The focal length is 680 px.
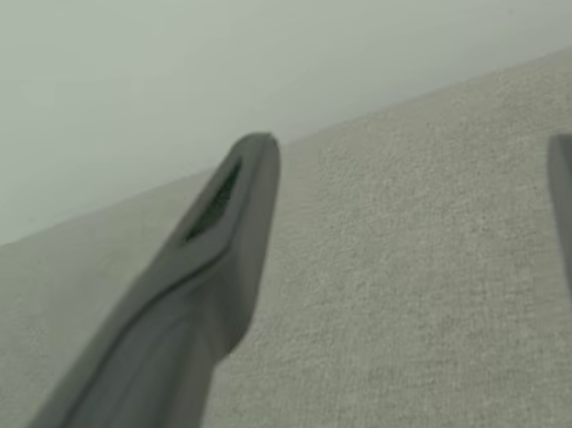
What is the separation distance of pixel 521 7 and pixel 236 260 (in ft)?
1.887

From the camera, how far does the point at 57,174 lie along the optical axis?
2.911ft

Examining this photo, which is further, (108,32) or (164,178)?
(164,178)

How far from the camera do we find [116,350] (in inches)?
3.06

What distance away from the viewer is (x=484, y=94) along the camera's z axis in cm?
42.6

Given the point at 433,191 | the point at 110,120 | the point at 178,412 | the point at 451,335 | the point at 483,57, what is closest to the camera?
the point at 178,412

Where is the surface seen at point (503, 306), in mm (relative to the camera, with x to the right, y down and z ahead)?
(89, 38, 275)

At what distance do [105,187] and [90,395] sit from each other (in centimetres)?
83.1

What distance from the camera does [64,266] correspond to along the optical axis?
0.563 m

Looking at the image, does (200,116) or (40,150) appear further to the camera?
(40,150)

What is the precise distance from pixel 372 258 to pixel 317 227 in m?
0.061

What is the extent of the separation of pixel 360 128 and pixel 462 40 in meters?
0.205

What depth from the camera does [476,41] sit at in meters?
0.616

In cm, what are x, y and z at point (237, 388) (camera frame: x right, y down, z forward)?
(-2.1, 7.9, 33.1)

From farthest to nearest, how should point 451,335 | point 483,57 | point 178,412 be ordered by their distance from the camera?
point 483,57 > point 451,335 > point 178,412

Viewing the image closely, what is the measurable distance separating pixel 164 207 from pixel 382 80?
0.260 m

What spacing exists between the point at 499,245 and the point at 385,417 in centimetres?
9.1

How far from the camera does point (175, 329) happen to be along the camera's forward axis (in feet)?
0.263

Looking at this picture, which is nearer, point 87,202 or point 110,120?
point 110,120

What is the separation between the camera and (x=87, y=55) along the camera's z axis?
75.2 centimetres

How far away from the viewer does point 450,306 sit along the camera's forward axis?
0.956 ft

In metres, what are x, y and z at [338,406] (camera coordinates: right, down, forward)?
(0.022, 0.078, 0.290)

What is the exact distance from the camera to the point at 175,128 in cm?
78.6
